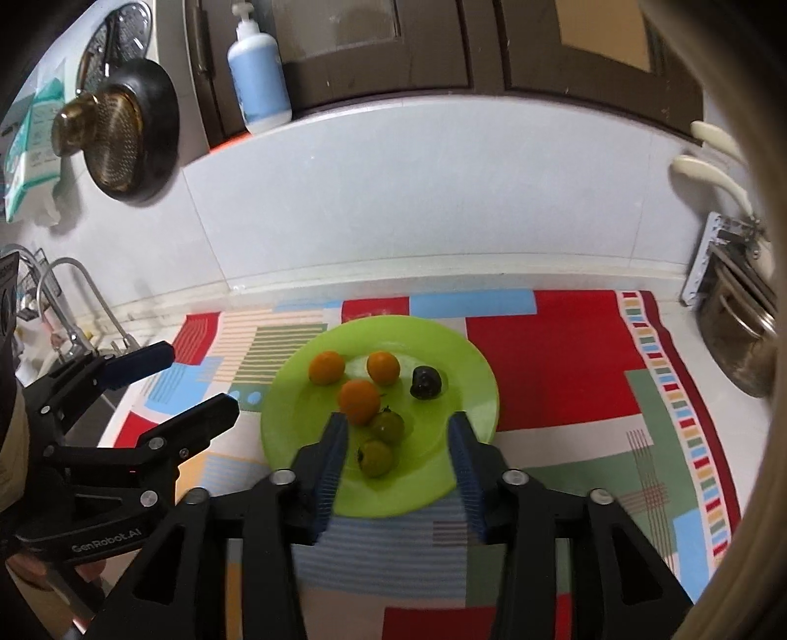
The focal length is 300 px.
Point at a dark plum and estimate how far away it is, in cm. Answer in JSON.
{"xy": [426, 383], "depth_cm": 26.0}
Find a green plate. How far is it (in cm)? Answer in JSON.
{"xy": [471, 374], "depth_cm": 27.1}
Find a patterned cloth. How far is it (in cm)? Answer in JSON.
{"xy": [565, 374], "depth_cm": 27.3}
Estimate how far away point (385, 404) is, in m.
0.275
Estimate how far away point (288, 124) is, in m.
0.252
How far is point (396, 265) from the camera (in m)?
0.365
